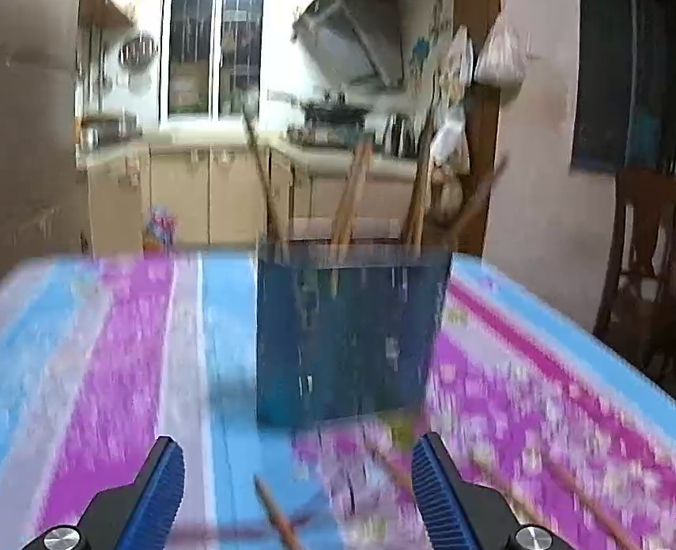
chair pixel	(646, 252)
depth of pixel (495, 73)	1.4 m
